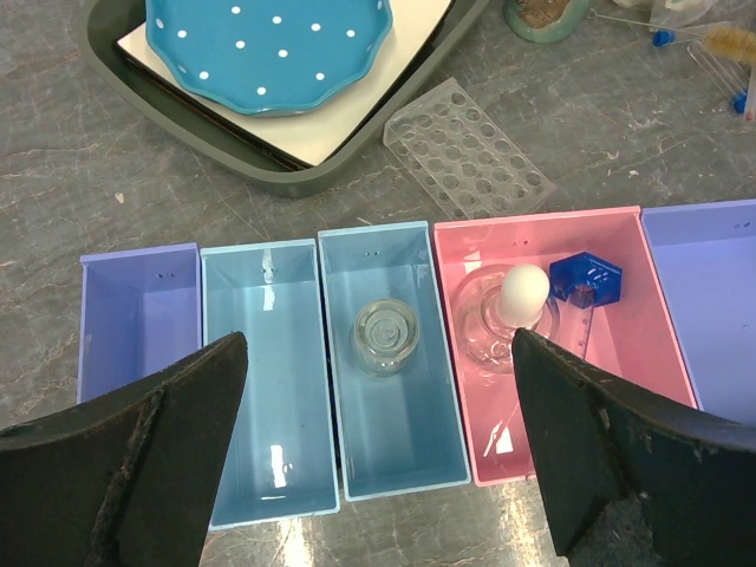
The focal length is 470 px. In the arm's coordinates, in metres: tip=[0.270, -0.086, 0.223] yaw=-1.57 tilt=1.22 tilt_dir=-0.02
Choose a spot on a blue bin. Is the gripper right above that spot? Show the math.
Blue bin: pixel (399, 428)
Going straight down, the gripper lands at: (368, 402)
Gap right in the image ~ 0.023 m
Gap up in the image ~ -0.018 m
Image right, in the arm's axes = (cos(yaw), sin(yaw)) = (cos(-1.57), sin(-1.57)) = (0.001, -1.000)
Image up, in the arm's axes = (-sin(yaw), cos(yaw)) = (1.000, 0.001)
Move = gap right * image right + gap up * image up = 0.023 * (0.001, -1.000) + (-0.018) * (1.000, 0.001) = (-0.018, -0.023) m
New position = tip + move = (0.270, -0.086) + (-0.018, -0.023) = (0.252, -0.109) m
Length of the move = sqrt((-0.018)**2 + (-0.023)**2) = 0.029 m
Lined up (within 0.02 m)? 0.029 >= 0.02, so no
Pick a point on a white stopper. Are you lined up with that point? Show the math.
White stopper: pixel (523, 295)
Going straight down, the gripper lands at: (368, 402)
Gap right in the image ~ 0.086 m
Gap up in the image ~ 0.050 m
Image right, in the arm's axes = (cos(yaw), sin(yaw)) = (cos(-1.57), sin(-1.57)) = (0.001, -1.000)
Image up, in the arm's axes = (-sin(yaw), cos(yaw)) = (1.000, 0.001)
Move = gap right * image right + gap up * image up = 0.086 * (0.001, -1.000) + 0.050 * (1.000, 0.001) = (0.050, -0.086) m
New position = tip + move = (0.270, -0.086) + (0.050, -0.086) = (0.320, -0.172) m
Length of the move = sqrt(0.050**2 + (-0.086)**2) = 0.099 m
Lined up (within 0.02 m)? 0.099 >= 0.02, so no
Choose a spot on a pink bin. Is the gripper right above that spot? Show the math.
Pink bin: pixel (633, 343)
Going straight down, the gripper lands at: (368, 402)
Gap right in the image ~ 0.197 m
Gap up in the image ~ 0.041 m
Image right, in the arm's axes = (cos(yaw), sin(yaw)) = (cos(-1.57), sin(-1.57)) = (0.001, -1.000)
Image up, in the arm's axes = (-sin(yaw), cos(yaw)) = (1.000, 0.001)
Move = gap right * image right + gap up * image up = 0.197 * (0.001, -1.000) + 0.041 * (1.000, 0.001) = (0.041, -0.197) m
New position = tip + move = (0.270, -0.086) + (0.041, -0.197) = (0.311, -0.283) m
Length of the move = sqrt(0.041**2 + (-0.197)**2) = 0.201 m
Lined up (within 0.02 m)? 0.201 >= 0.02, so no
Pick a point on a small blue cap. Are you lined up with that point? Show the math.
Small blue cap: pixel (584, 268)
Going straight down, the gripper lands at: (368, 402)
Gap right in the image ~ 0.157 m
Gap up in the image ~ 0.092 m
Image right, in the arm's axes = (cos(yaw), sin(yaw)) = (cos(-1.57), sin(-1.57)) = (0.001, -1.000)
Image up, in the arm's axes = (-sin(yaw), cos(yaw)) = (1.000, 0.001)
Move = gap right * image right + gap up * image up = 0.157 * (0.001, -1.000) + 0.092 * (1.000, 0.001) = (0.092, -0.157) m
New position = tip + move = (0.270, -0.086) + (0.092, -0.157) = (0.362, -0.243) m
Length of the move = sqrt(0.092**2 + (-0.157)**2) = 0.182 m
Lined up (within 0.02 m)? 0.182 >= 0.02, so no
